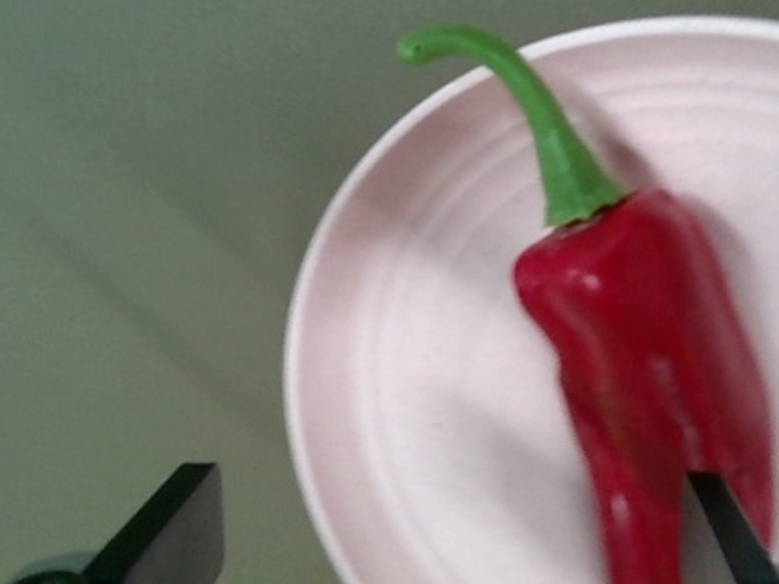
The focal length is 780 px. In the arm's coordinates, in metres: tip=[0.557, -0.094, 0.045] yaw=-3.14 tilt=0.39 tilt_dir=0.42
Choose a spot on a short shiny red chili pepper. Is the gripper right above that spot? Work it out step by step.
Short shiny red chili pepper: at (622, 286)
Spot straight below the gripper: (522, 417)
Error right in the picture ≈ 0.032 m
Error up in the picture ≈ 0.050 m
Picture right, in the arm's axes = (cos(yaw), sin(yaw)) = (cos(-3.14), sin(-3.14)) = (-1.000, -0.002)
Picture up, in the arm's axes = (-sin(yaw), cos(yaw)) = (0.002, -1.000)
Move = error right × picture right + error up × picture up = 0.032 × (-1.000, -0.002) + 0.050 × (0.002, -1.000) = (-0.032, -0.050) m
Target = tip + move = (0.557, -0.094) + (-0.032, -0.050) = (0.525, -0.144) m
Length of the move = √((-0.032)² + (-0.050)²) = 0.059 m
Lined up (within 0.02 m)? 0.059 ≥ 0.02, so no
